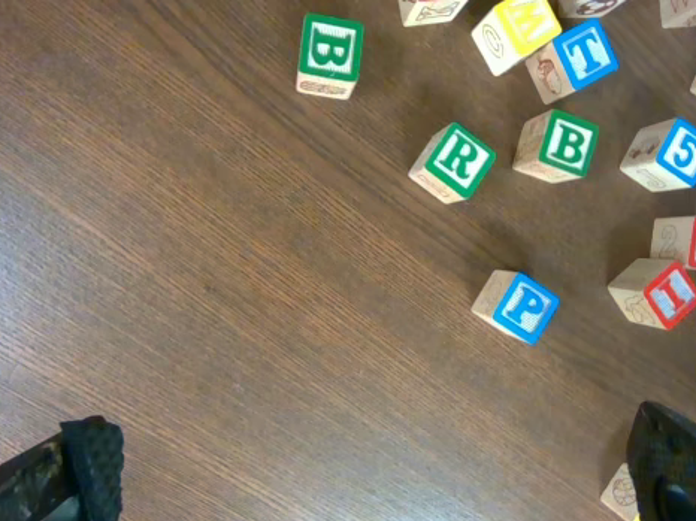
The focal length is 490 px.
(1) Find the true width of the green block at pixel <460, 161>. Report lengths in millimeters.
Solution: 29 millimeters
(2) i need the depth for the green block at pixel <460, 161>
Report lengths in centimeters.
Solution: 25.5 centimeters
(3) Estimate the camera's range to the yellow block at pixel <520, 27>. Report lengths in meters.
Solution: 0.256 meters
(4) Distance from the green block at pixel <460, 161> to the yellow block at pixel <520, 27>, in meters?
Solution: 0.079 meters
